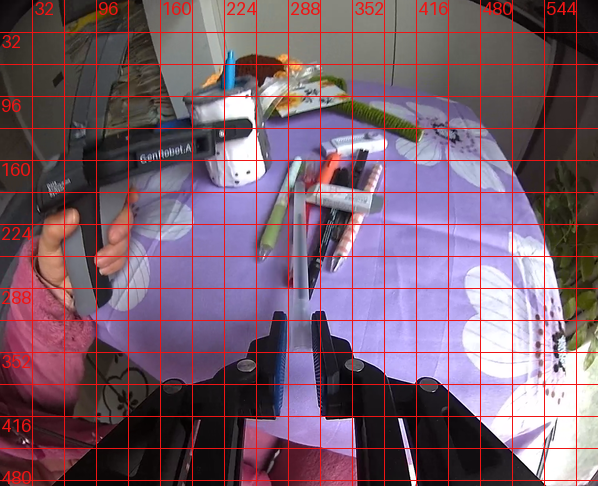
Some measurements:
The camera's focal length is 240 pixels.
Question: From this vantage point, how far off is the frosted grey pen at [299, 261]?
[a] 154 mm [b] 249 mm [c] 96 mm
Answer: [a] 154 mm

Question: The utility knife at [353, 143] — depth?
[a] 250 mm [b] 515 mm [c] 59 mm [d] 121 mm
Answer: [a] 250 mm

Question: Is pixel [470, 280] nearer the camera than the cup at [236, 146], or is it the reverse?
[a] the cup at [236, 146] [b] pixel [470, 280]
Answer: [b] pixel [470, 280]

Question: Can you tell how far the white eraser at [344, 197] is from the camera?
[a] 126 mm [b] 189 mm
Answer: [b] 189 mm

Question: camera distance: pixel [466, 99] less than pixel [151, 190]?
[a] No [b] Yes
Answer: [a] No

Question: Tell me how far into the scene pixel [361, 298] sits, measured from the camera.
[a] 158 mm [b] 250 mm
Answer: [a] 158 mm

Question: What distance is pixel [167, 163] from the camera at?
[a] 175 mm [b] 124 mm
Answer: [b] 124 mm

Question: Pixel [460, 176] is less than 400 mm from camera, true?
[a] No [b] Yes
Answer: [b] Yes

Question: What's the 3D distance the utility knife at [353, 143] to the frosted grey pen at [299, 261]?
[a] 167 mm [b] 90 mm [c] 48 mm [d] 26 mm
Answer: [a] 167 mm

